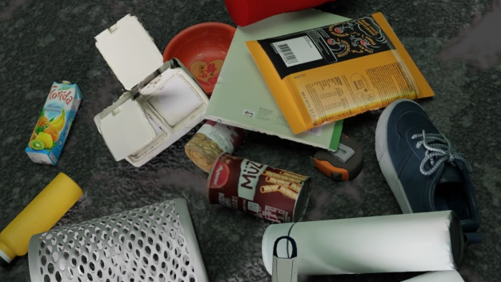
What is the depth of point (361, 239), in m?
0.823
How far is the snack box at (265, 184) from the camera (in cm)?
94.7
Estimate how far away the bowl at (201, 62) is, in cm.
107.2
